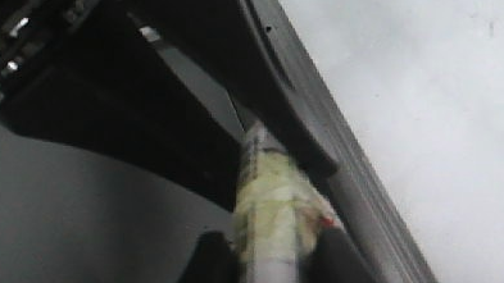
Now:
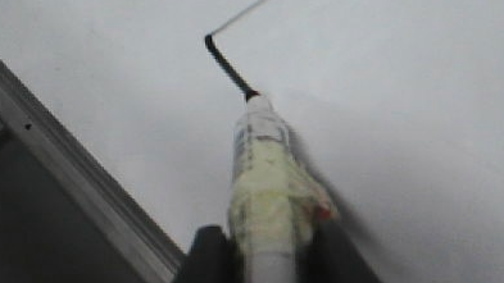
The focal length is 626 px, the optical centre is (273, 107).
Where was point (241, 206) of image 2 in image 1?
moved
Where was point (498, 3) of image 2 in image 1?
out of view
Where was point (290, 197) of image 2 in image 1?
moved
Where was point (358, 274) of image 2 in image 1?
on the gripper
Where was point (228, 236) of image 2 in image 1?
on the gripper
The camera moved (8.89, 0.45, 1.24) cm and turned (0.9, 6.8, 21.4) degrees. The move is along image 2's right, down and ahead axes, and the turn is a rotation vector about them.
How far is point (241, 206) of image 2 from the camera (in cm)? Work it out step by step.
In image 1: it moved, so can't triangulate
Estimated depth ≈ 12.1 cm
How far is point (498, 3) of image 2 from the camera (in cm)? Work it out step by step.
In image 1: out of view, so can't triangulate
Estimated depth ≈ 14.6 cm
